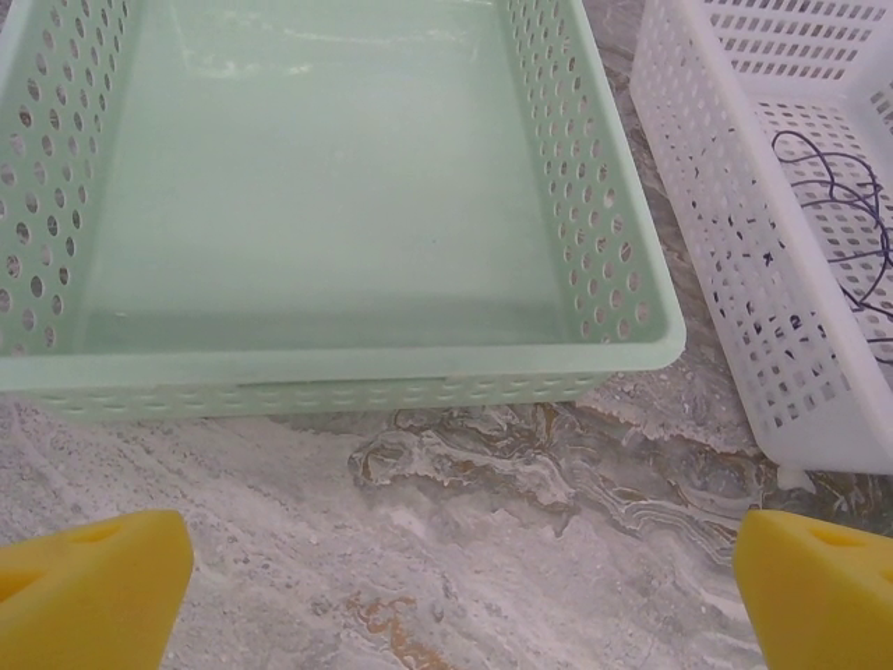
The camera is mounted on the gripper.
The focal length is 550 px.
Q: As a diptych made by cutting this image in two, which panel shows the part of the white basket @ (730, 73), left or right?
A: Right
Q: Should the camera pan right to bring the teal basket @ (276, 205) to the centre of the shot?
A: No
